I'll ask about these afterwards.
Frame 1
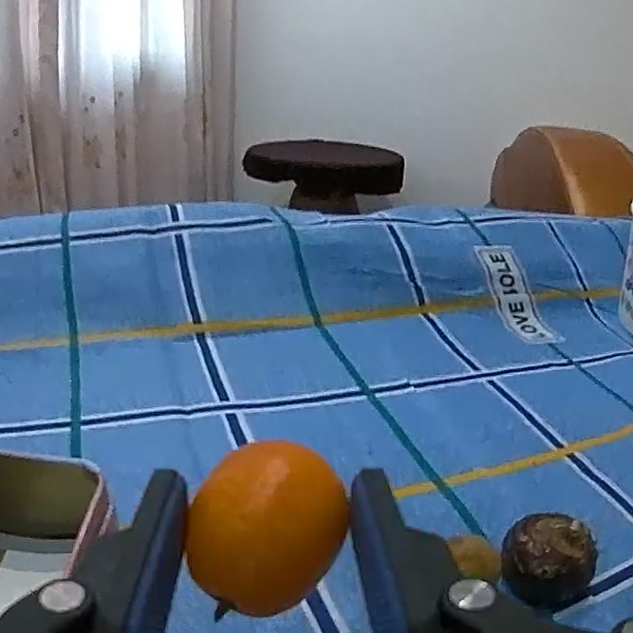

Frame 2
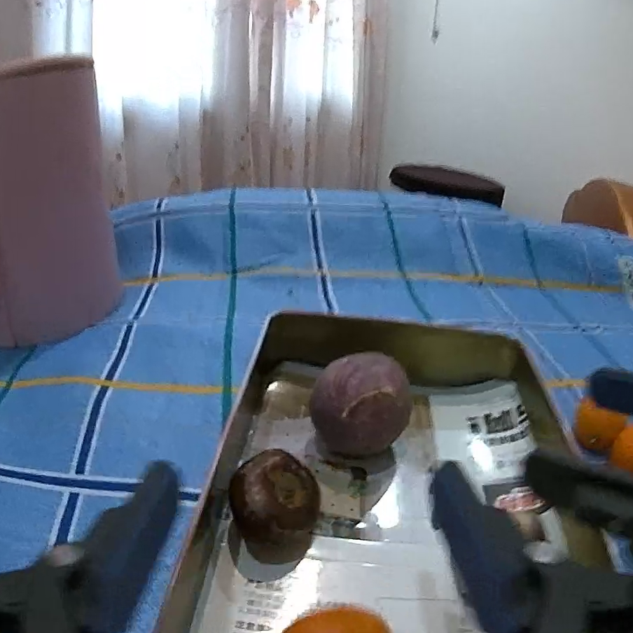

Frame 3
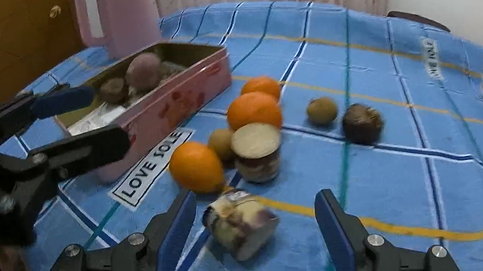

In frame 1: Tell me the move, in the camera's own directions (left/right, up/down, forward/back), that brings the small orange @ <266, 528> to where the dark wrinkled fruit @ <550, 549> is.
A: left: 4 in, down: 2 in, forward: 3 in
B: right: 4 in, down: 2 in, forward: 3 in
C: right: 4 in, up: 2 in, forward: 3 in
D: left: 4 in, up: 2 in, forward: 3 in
B
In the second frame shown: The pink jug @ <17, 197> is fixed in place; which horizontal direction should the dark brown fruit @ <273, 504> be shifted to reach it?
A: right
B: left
B
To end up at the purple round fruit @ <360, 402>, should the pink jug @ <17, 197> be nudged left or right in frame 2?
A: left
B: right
B
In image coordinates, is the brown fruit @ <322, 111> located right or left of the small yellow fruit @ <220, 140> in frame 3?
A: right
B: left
A
